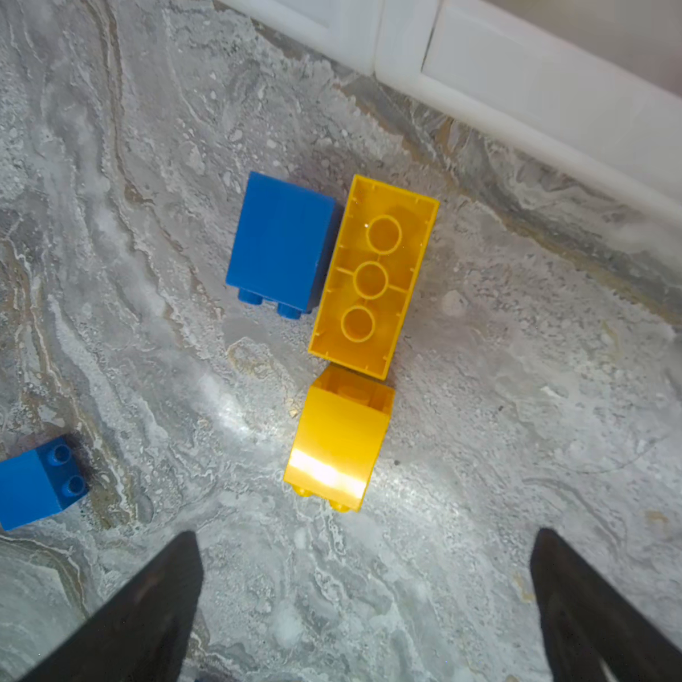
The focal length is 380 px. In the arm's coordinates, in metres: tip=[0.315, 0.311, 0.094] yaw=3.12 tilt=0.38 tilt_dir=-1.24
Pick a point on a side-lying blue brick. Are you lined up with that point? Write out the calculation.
Side-lying blue brick: pixel (279, 243)
Spot straight below the gripper: (379, 466)
Offset right in the picture ≈ -0.036 m
Offset up in the picture ≈ 0.075 m
Picture right, in the arm's axes = (cos(yaw), sin(yaw)) = (cos(3.12), sin(3.12)) = (-1.000, 0.022)
Picture up, in the arm's axes = (-sin(yaw), cos(yaw)) = (-0.022, -1.000)
Move = offset right × picture right + offset up × picture up = -0.036 × (-1.000, 0.022) + 0.075 × (-0.022, -1.000) = (0.034, -0.076) m
Target = tip + move = (0.315, 0.311) + (0.034, -0.076) = (0.349, 0.235) m
Length of the move = √(0.034² + (-0.076)²) = 0.083 m
Lined up (within 0.02 m)? 0.083 ≥ 0.02, so no
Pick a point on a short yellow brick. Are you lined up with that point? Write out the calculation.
Short yellow brick: pixel (337, 438)
Spot straight below the gripper: (379, 466)
Offset right in the picture ≈ -0.015 m
Offset up in the picture ≈ 0.009 m
Picture right, in the arm's axes = (cos(yaw), sin(yaw)) = (cos(3.12), sin(3.12)) = (-1.000, 0.022)
Picture up, in the arm's axes = (-sin(yaw), cos(yaw)) = (-0.022, -1.000)
Move = offset right × picture right + offset up × picture up = -0.015 × (-1.000, 0.022) + 0.009 × (-0.022, -1.000) = (0.015, -0.009) m
Target = tip + move = (0.315, 0.311) + (0.015, -0.009) = (0.330, 0.302) m
Length of the move = √(0.015² + (-0.009)²) = 0.017 m
Lined up (within 0.02 m)? 0.017 < 0.02, so yes
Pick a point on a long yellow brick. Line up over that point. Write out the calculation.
Long yellow brick: pixel (371, 278)
Spot straight below the gripper: (379, 466)
Offset right in the picture ≈ -0.004 m
Offset up in the picture ≈ 0.065 m
Picture right, in the arm's axes = (cos(yaw), sin(yaw)) = (cos(3.12), sin(3.12)) = (-1.000, 0.022)
Picture up, in the arm's axes = (-sin(yaw), cos(yaw)) = (-0.022, -1.000)
Move = offset right × picture right + offset up × picture up = -0.004 × (-1.000, 0.022) + 0.065 × (-0.022, -1.000) = (0.003, -0.065) m
Target = tip + move = (0.315, 0.311) + (0.003, -0.065) = (0.318, 0.246) m
Length of the move = √(0.003² + (-0.065)²) = 0.065 m
Lined up before the move (within 0.02 m)? 0.065 ≥ 0.02, so no
